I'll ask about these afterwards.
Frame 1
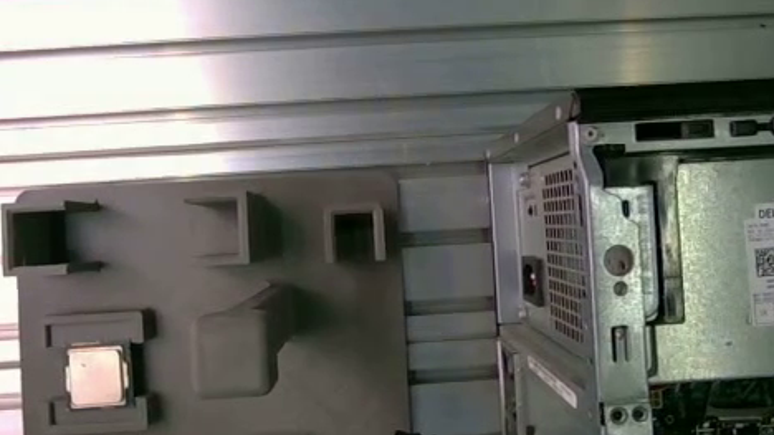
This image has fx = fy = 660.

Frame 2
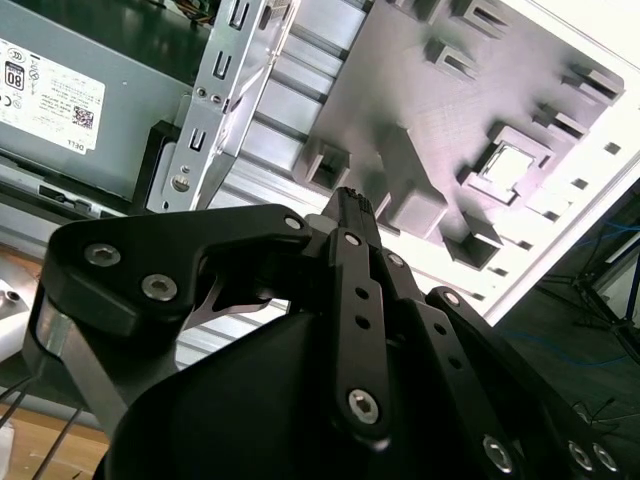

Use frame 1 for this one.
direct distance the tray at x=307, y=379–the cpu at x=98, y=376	114 mm
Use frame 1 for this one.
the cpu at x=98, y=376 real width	35 mm
